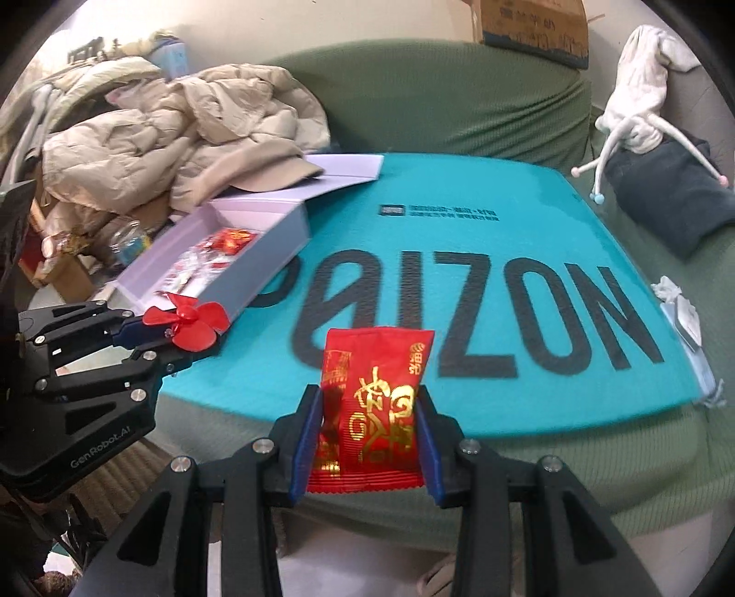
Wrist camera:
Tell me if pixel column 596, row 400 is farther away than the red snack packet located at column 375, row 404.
Yes

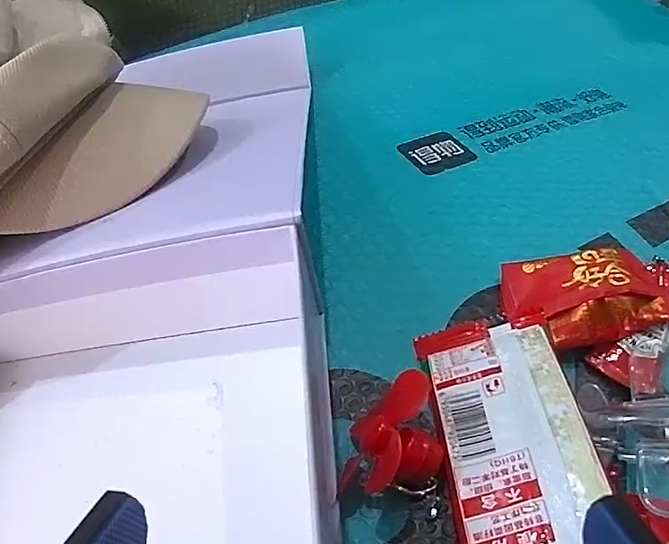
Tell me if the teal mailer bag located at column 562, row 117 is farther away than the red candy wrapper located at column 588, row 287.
Yes

